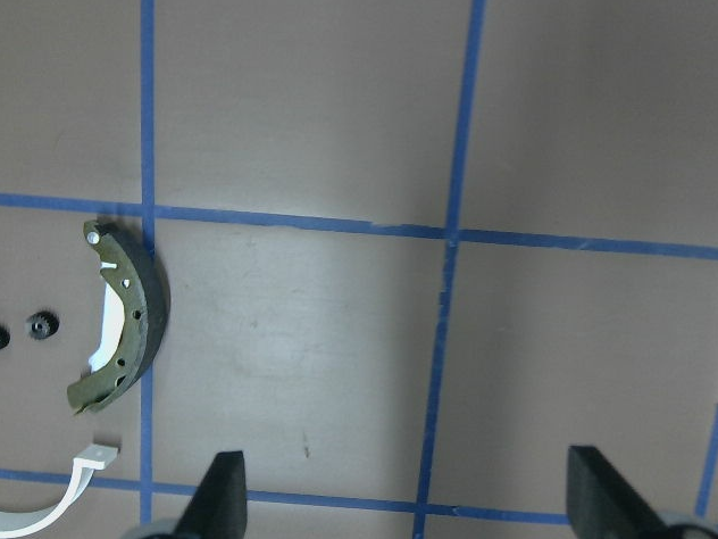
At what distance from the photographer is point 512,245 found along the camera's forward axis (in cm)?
41.6

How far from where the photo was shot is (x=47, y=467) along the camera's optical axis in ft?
1.52

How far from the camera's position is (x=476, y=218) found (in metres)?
0.41

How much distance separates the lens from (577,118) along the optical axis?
15.62 inches

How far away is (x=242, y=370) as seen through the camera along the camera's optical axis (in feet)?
1.45

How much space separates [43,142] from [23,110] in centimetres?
2.7

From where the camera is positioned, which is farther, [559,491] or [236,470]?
[559,491]

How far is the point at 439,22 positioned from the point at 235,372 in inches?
12.50

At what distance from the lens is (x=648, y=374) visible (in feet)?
1.42

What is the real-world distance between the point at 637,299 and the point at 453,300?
0.15 m

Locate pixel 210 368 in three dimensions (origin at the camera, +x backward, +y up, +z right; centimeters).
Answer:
(-44.2, -8.3, -12.4)

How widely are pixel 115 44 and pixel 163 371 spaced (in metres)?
0.26

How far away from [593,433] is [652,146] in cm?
23.9

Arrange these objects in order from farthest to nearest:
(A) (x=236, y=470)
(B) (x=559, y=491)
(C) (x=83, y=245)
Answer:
(B) (x=559, y=491), (C) (x=83, y=245), (A) (x=236, y=470)

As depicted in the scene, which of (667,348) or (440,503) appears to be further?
(440,503)

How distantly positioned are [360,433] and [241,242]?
7.47 inches

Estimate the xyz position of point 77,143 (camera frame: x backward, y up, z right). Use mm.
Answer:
(-409, 97, -218)

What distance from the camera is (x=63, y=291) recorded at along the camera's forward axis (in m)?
0.43

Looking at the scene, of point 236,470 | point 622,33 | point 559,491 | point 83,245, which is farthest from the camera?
point 559,491

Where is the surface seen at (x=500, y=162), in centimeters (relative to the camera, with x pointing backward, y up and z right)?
(-40.4, 8.3, 10.9)

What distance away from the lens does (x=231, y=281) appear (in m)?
0.43

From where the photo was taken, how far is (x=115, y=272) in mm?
410
